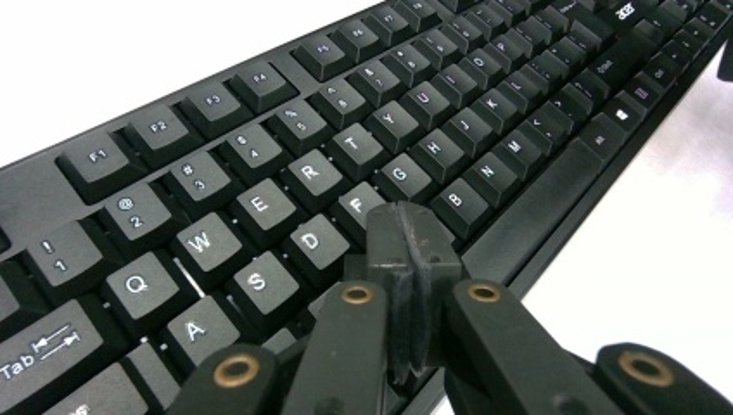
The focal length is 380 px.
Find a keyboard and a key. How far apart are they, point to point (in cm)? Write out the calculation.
Keyboard: pixel (478, 108), depth: about 15.0 cm
Key: pixel (71, 341), depth: about 8.6 cm
Gap in the image plane: about 13.3 cm
Depth gap = 15.0 - 8.6 = 6.4 cm
Straight-line distance = sqrt(gap in the image plane^2 + depth gap^2) = sqrt(13.3^2 + 6.4^2) = 14.8 cm
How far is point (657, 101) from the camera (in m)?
0.179
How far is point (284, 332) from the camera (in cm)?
9.7
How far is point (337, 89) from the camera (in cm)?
13.7
